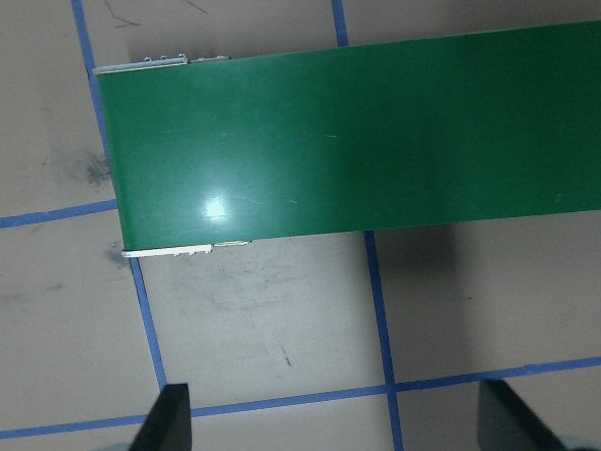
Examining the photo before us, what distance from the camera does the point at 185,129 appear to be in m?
0.394

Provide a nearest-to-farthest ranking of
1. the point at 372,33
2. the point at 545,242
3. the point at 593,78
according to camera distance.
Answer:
the point at 593,78
the point at 372,33
the point at 545,242

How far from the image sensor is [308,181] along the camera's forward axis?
39.7 centimetres

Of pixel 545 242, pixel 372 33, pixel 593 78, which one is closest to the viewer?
pixel 593 78

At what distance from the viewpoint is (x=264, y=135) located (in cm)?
39.2

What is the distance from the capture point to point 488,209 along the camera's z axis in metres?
0.395

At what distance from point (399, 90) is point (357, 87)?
0.112 ft

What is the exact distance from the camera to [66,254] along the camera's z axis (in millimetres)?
490

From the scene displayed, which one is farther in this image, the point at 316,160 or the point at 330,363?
the point at 330,363

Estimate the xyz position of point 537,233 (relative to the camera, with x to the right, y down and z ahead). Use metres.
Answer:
(0.234, 0.008, 0.468)

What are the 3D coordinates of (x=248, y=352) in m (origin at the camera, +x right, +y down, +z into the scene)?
(-0.055, 0.135, 0.501)

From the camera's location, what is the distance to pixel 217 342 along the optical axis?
19.68 inches

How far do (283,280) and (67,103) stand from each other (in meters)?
0.277

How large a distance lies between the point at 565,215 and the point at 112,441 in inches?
21.06

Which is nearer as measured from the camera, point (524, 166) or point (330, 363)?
point (524, 166)

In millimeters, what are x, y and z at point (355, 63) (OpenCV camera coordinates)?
(44, -131, 380)

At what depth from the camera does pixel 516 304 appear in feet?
1.578

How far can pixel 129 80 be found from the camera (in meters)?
0.386

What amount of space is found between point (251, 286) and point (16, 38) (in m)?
0.335

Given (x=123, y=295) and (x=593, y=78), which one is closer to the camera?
(x=593, y=78)

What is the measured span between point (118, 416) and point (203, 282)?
185mm

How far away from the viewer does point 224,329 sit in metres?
0.497

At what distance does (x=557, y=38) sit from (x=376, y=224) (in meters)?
0.205
